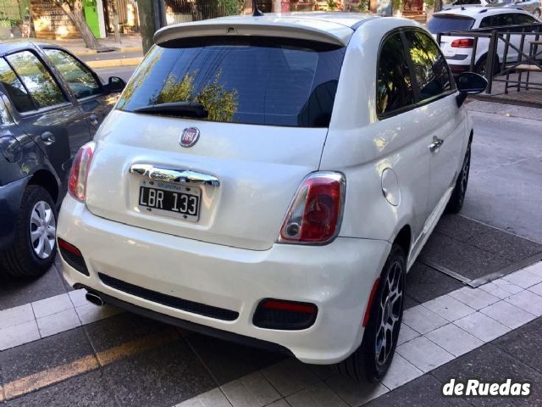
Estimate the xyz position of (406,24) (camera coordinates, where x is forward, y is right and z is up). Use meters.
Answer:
(3.47, 0.89, 1.17)

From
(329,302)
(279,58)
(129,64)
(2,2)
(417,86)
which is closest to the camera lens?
(329,302)

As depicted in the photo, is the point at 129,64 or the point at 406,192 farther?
the point at 129,64

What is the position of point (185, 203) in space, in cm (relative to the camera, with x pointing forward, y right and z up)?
(244, -39, 0)

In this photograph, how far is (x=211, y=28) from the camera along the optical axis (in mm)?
2826

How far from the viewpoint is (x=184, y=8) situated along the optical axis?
27609 mm

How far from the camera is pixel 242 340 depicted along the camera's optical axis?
238 centimetres

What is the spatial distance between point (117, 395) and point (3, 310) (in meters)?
1.30

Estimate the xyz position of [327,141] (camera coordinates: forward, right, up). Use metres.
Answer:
(2.37, 0.25, 0.28)

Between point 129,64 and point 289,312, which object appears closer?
point 289,312

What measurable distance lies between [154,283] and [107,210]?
45 cm

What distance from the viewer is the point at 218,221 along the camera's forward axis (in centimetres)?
236

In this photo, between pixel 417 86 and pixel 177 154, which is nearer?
pixel 177 154

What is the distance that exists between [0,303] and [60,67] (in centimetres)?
244

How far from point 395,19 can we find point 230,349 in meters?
2.25

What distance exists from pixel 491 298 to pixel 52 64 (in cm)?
411

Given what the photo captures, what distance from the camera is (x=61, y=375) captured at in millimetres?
2799

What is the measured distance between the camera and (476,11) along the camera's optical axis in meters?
11.8

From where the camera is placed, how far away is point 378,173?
254 cm

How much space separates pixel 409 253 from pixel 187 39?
175 centimetres

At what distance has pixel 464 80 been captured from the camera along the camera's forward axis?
4.43m

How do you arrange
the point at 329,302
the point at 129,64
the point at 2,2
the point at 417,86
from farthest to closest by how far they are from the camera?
the point at 2,2 > the point at 129,64 > the point at 417,86 > the point at 329,302

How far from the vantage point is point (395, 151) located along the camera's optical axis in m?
2.77
